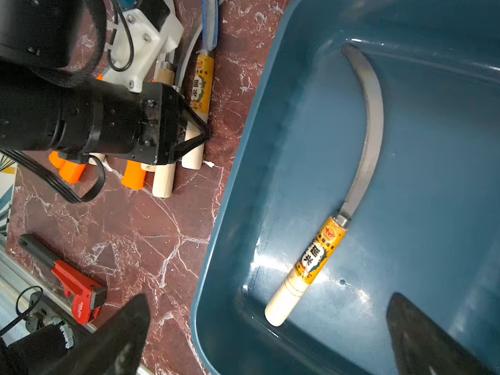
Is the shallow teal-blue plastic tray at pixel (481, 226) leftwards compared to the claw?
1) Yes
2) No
2
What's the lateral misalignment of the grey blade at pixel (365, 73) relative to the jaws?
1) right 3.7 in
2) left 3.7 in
1
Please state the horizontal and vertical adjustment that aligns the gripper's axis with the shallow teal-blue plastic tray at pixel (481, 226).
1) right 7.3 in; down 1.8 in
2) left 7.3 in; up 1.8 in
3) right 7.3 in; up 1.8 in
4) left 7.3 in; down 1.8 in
1
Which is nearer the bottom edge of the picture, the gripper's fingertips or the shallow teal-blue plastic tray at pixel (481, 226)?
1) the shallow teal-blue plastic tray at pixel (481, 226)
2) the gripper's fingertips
2
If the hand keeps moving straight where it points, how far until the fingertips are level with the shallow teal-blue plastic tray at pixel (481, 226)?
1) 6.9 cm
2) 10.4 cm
2
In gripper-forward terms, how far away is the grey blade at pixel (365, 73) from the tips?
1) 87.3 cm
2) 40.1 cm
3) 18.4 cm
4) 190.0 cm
3
